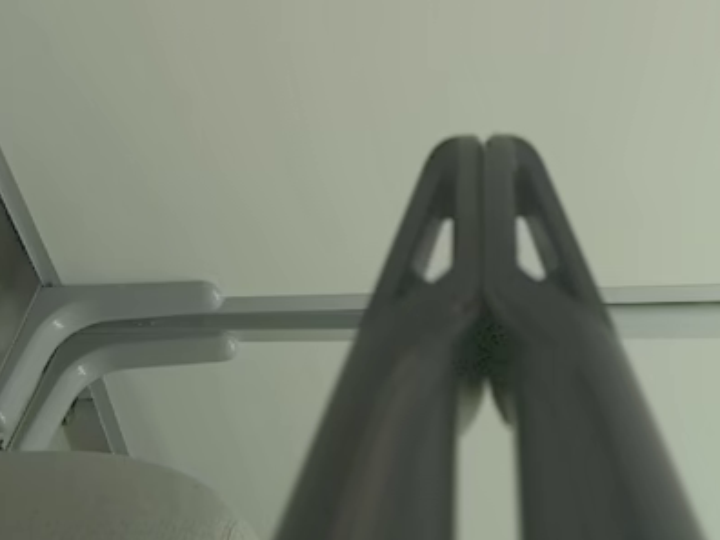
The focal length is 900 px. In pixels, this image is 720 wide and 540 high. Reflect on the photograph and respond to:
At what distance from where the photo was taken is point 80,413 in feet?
3.86

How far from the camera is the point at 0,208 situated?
1026 millimetres

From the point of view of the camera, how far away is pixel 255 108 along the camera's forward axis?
2.633 feet

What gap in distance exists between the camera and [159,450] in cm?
120.6

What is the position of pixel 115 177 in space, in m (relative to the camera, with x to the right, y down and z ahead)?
(-0.226, -0.090, 0.882)

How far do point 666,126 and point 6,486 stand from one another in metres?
0.59

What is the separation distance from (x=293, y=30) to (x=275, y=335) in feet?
1.28

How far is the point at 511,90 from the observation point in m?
0.75

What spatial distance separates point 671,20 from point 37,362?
27.43 inches

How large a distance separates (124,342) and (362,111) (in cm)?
41.7

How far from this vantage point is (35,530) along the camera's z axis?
0.70m

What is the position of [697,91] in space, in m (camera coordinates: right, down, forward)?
(0.290, -0.150, 0.725)

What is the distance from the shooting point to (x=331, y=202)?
0.87 meters

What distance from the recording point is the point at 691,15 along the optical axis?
2.205 feet

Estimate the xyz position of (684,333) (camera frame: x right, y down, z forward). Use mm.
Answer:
(336, 69, 909)

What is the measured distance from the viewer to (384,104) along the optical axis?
0.78 m
